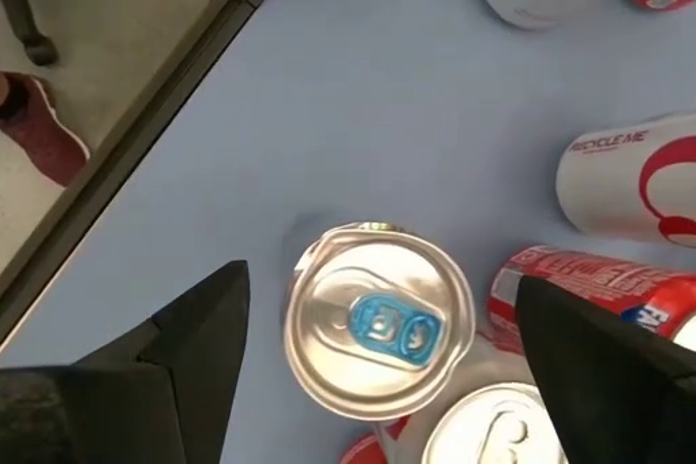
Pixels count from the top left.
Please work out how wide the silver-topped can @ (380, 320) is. 0.049 m
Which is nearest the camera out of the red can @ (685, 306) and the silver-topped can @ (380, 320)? the silver-topped can
